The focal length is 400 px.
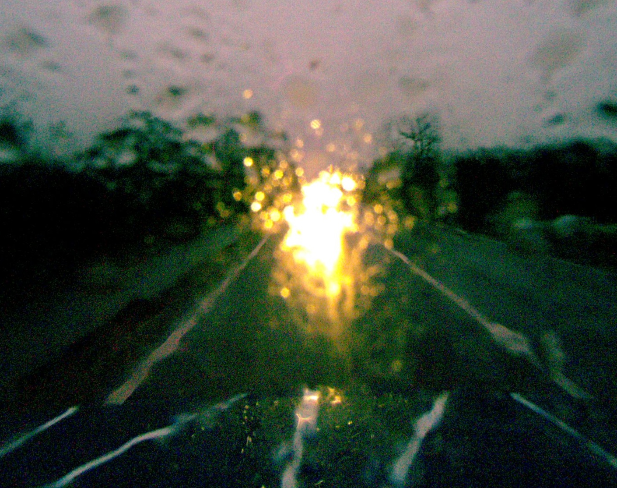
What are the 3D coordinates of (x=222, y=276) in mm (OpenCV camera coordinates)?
(-1791, 651, 8397)

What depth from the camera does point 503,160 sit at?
48.7 m

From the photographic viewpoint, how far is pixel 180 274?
9.14 m

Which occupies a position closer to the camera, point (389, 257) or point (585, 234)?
point (389, 257)

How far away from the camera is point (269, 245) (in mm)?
12135

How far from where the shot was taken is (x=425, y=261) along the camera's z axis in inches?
357

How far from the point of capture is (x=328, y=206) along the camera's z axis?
30.3 metres

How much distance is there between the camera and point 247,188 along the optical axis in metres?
40.2

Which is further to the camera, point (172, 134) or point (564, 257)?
point (172, 134)

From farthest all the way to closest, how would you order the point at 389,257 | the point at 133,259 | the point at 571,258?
the point at 133,259
the point at 571,258
the point at 389,257

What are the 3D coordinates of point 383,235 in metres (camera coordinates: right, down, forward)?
(2.59, -0.34, 14.00)

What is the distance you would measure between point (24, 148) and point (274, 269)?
245 ft

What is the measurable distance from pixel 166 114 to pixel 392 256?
7206 centimetres

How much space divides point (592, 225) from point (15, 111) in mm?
79654

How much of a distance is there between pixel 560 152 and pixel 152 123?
5680 centimetres

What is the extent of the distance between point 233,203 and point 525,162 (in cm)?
3633

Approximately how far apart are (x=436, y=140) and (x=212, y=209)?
20.1 m

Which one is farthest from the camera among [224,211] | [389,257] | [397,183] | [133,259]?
[397,183]

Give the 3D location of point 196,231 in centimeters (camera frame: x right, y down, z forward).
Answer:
(-516, -60, 1839)

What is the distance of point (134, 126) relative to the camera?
58.1m

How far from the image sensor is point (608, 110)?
1.87 meters

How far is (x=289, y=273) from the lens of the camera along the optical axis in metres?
8.09
